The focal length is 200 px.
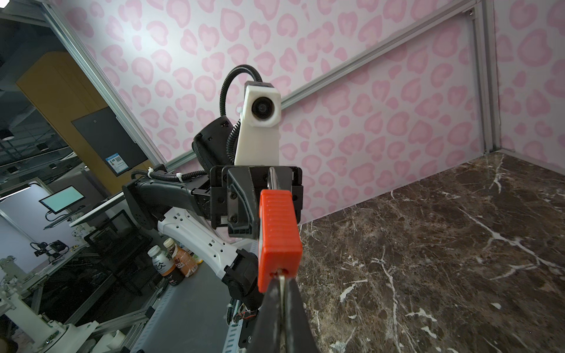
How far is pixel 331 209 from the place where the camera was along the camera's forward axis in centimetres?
77.6

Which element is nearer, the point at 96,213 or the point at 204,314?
the point at 204,314

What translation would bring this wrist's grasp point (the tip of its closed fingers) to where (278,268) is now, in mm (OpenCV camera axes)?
(0, -8, 5)

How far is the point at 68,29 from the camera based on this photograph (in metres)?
0.567

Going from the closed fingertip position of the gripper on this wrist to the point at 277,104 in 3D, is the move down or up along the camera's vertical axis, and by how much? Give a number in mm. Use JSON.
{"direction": "up", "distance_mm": 113}

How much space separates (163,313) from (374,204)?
0.792m

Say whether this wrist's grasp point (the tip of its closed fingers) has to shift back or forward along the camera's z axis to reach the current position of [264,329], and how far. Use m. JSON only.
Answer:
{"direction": "back", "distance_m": 0.032}

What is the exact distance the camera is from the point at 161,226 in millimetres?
458

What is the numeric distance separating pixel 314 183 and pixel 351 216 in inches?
6.93

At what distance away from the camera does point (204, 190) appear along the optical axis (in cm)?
33.1

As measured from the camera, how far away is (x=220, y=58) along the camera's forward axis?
601 mm

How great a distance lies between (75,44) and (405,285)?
3.409ft

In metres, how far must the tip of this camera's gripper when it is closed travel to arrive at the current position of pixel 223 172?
0.128

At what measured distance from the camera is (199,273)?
0.777 meters

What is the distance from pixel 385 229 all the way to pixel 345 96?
38.5 centimetres

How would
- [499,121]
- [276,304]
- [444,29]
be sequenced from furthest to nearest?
[499,121] > [444,29] > [276,304]

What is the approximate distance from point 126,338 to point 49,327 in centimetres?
28.1

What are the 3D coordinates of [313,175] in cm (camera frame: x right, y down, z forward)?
(12.0, -0.7, 72.9)

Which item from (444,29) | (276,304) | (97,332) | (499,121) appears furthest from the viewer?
(97,332)

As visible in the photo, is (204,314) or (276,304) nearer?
(276,304)

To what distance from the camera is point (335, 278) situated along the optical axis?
487 millimetres

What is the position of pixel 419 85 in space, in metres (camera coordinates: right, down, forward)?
(0.412, -0.256, 0.587)

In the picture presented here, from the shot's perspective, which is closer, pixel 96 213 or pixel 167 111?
pixel 167 111

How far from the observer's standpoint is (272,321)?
66 mm

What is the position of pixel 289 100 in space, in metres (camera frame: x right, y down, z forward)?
(0.025, -0.219, 0.602)

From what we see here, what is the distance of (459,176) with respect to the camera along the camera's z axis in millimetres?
562

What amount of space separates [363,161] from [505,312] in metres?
0.465
